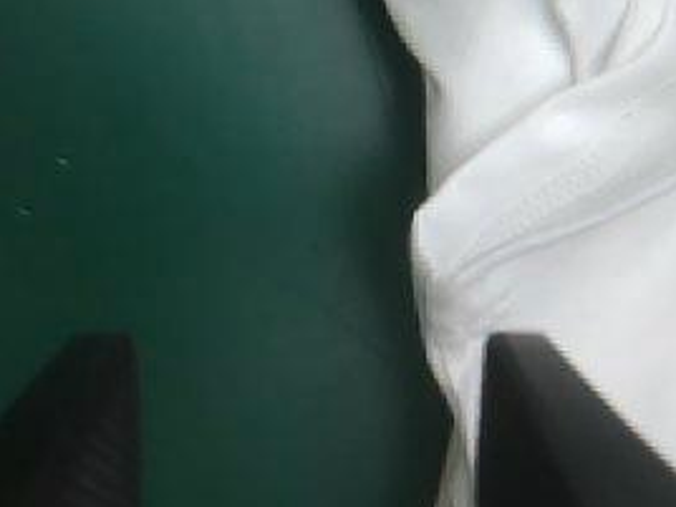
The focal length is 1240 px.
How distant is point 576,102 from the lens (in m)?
0.243

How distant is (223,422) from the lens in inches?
11.21

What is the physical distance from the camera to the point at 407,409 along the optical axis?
11.40 inches

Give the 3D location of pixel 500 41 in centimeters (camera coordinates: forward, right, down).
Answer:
(24.8, 3.3, -4.3)

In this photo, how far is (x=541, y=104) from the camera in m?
0.242

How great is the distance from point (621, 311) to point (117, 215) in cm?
10.9

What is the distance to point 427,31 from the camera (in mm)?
251

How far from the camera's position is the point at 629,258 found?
25.4 centimetres

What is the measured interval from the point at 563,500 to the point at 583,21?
0.170 meters

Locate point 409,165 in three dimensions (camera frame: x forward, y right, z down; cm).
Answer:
(28.1, 1.6, -2.0)

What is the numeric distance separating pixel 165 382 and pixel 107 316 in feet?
0.064

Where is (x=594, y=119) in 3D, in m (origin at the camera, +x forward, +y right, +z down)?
(0.244, 0.050, -0.026)

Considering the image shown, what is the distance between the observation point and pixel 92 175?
272mm

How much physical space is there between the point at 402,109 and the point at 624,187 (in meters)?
0.056

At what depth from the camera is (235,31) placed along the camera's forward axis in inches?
10.66

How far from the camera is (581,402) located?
105 millimetres

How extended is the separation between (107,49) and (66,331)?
2.47 inches
